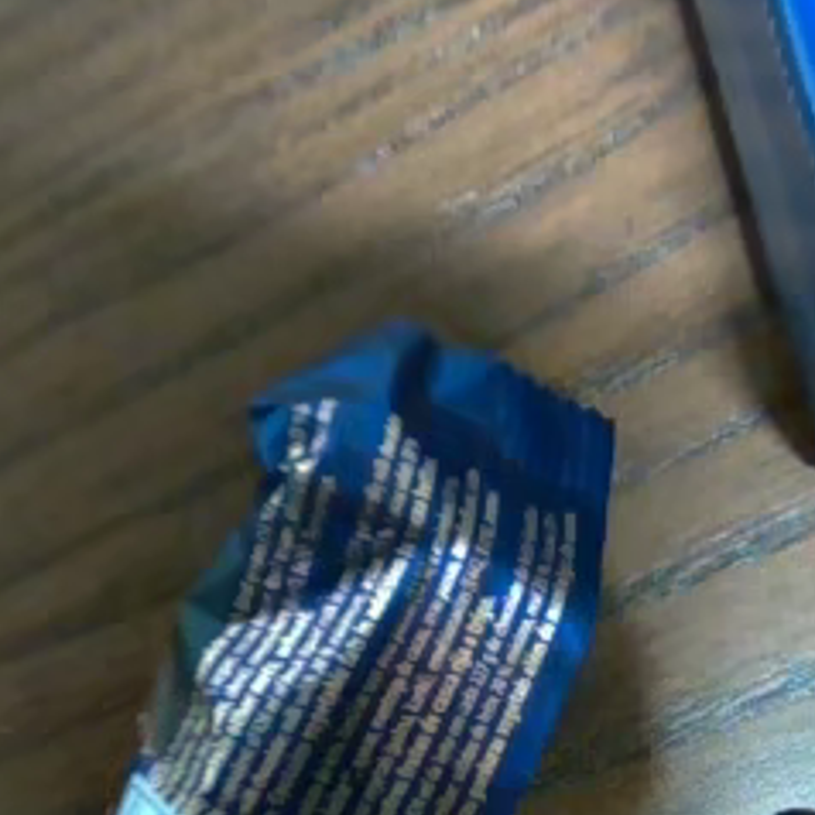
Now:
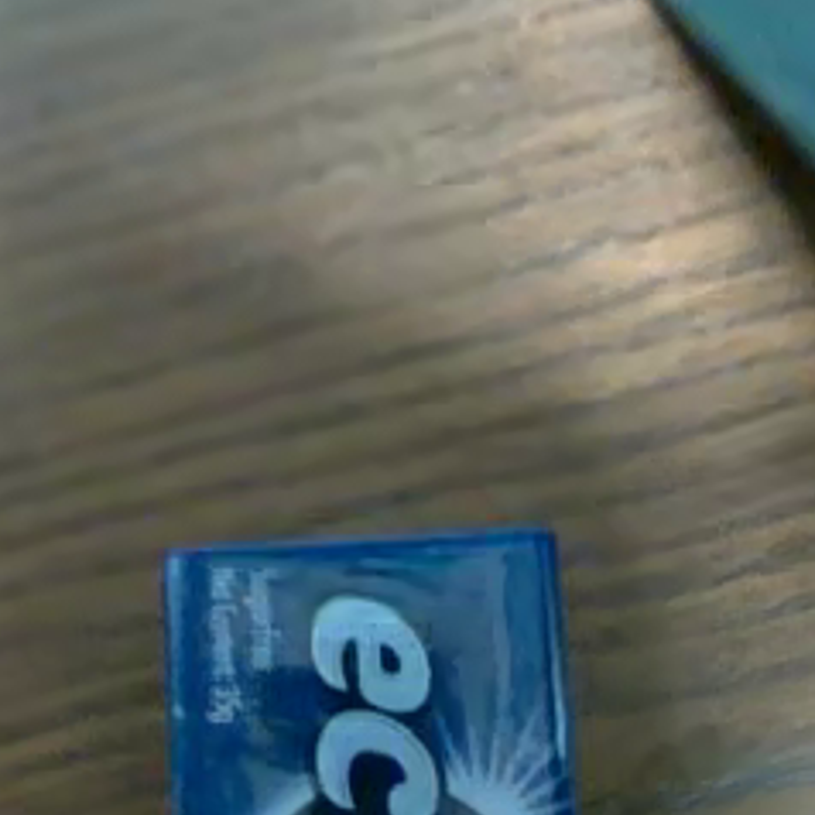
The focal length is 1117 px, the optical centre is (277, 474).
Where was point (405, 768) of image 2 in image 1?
out of view
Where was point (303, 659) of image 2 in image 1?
out of view
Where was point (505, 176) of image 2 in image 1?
out of view
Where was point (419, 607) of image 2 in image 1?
out of view
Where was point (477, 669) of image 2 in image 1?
out of view
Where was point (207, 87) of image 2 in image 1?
out of view
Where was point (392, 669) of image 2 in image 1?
out of view
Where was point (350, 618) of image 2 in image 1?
out of view
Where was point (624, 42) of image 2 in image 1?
out of view
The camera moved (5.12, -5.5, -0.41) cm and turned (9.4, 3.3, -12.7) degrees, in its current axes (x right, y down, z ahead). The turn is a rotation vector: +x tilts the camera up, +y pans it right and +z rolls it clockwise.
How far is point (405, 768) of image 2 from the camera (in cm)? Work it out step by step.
In image 1: out of view, so can't triangulate
Depth ≈ 10.1 cm
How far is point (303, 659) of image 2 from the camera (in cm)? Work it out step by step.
In image 1: out of view, so can't triangulate
Depth ≈ 10.4 cm
